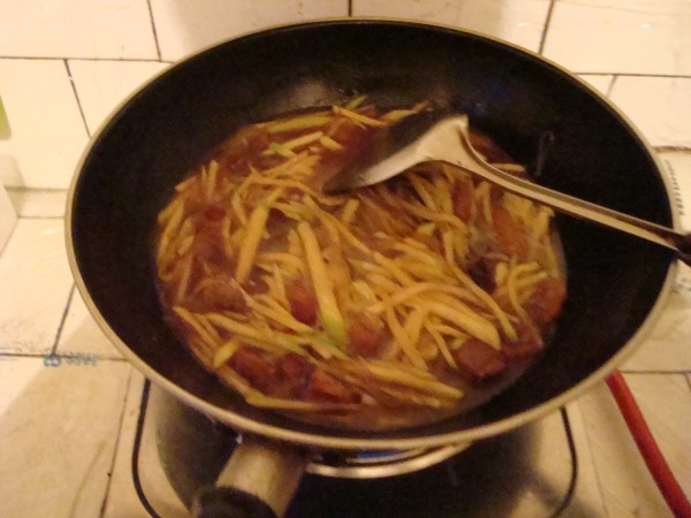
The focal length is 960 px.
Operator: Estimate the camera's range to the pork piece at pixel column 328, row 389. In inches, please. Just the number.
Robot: 18.9
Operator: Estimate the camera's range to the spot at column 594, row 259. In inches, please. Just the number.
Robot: 20.6
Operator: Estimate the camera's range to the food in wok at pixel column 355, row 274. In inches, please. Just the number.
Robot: 20.4
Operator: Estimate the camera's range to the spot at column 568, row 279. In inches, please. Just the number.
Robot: 21.0
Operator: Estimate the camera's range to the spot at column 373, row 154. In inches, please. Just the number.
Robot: 21.9
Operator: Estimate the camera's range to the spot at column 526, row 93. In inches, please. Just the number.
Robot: 22.4
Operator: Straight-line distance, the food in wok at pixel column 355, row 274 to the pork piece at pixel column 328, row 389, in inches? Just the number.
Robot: 2.8
